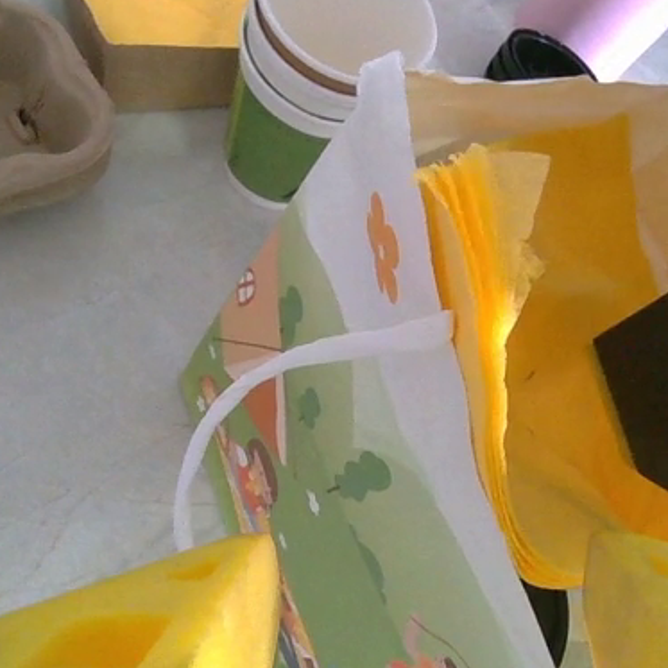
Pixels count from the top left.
the cup at x=334, y=6 axial distance ahead of gripper (inches): 11.1
the cup at x=334, y=6 left-right offset from the fingertips (inches): left: 1.7
Own-frame vertical TCP shift toward the cup at x=334, y=6: up
